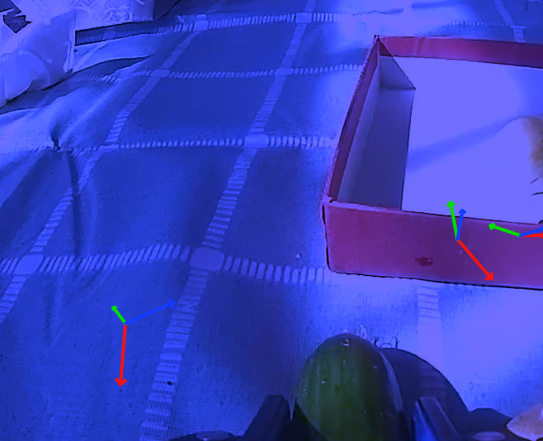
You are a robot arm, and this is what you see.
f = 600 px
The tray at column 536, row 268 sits 8.2 inches from the camera.
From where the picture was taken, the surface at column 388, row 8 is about 20.2 inches away.
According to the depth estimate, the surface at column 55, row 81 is 17.4 inches from the camera.
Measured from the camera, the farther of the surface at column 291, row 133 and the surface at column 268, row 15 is the surface at column 268, row 15.
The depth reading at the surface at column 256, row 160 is 12.2 inches.
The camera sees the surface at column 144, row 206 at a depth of 11.2 inches.
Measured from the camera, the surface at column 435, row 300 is 8.7 inches away.
